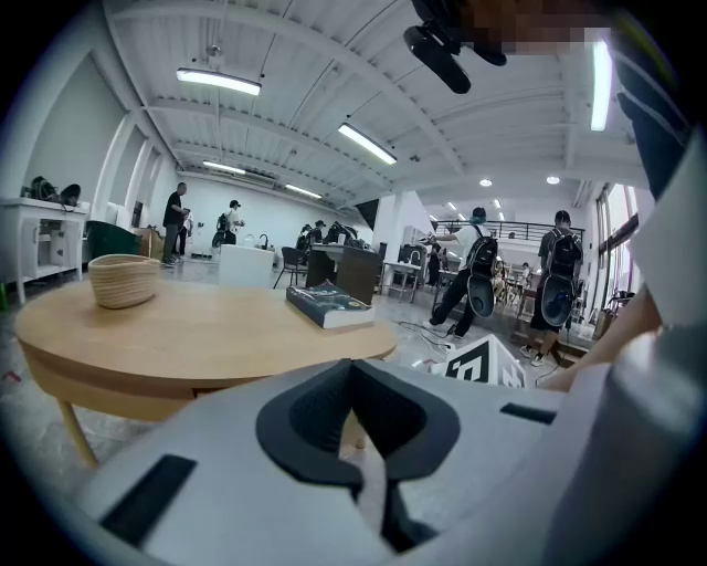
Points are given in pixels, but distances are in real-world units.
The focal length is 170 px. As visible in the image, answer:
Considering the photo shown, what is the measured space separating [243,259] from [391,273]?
3072 mm

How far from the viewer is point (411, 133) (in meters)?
2.126

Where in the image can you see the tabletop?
(187, 328)

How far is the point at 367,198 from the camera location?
14.709ft

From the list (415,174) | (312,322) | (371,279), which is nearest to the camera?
(312,322)

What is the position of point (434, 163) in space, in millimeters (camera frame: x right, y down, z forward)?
(1676, -2320, 2730)

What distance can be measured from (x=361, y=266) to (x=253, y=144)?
154.69 inches

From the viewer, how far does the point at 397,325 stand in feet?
6.287

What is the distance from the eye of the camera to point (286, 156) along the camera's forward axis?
3.400 m

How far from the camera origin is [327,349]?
0.948ft

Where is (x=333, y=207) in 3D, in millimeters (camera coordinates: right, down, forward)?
(-571, -2293, 5070)

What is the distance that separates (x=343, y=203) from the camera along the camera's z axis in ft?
15.914

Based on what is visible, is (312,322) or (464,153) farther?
(464,153)

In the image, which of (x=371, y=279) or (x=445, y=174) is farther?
(x=445, y=174)

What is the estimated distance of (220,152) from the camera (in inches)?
110.27

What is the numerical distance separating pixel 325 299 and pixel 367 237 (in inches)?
192.58

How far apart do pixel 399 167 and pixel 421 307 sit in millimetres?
3108

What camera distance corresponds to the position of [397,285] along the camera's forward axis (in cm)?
392.4
